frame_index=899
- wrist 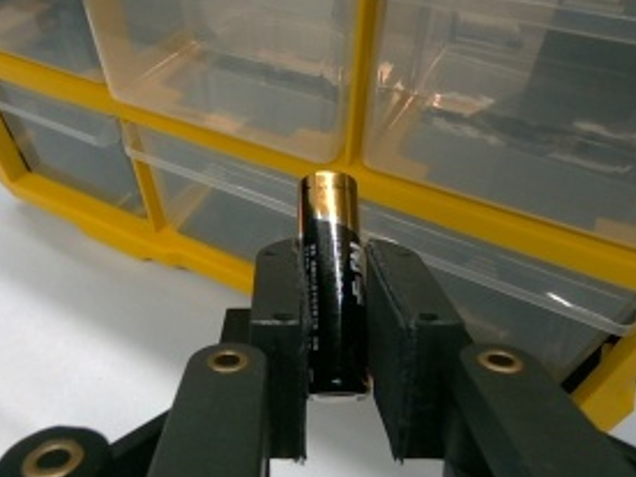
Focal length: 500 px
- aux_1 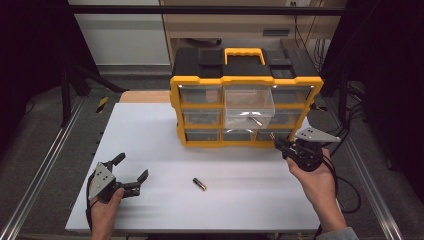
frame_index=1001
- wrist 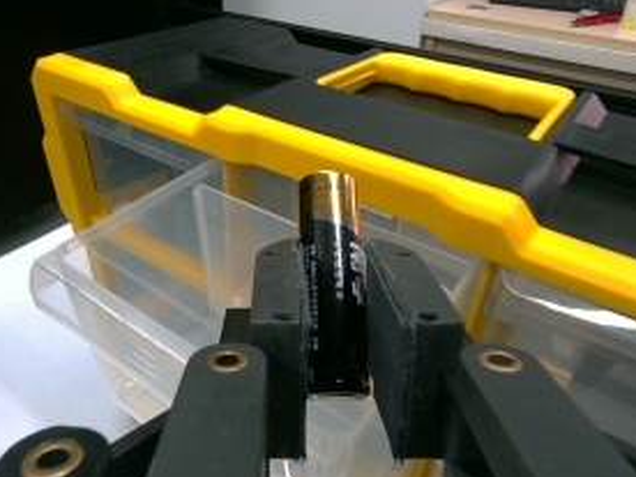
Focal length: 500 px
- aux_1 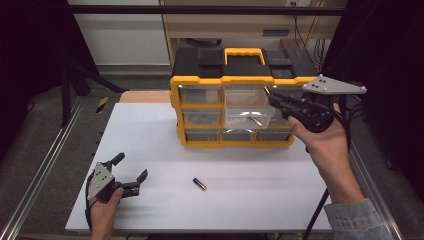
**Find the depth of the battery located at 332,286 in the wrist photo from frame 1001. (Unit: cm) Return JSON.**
{"value_cm": 10.5}

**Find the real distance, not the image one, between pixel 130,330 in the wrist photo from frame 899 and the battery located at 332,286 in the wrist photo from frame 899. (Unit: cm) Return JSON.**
{"value_cm": 21.4}

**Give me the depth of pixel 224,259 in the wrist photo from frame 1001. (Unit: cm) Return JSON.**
{"value_cm": 22.1}

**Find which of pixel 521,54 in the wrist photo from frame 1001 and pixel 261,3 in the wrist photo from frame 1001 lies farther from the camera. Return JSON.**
{"value": "pixel 261,3 in the wrist photo from frame 1001"}

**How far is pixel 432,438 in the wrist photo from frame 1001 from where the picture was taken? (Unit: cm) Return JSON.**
{"value_cm": 8.0}

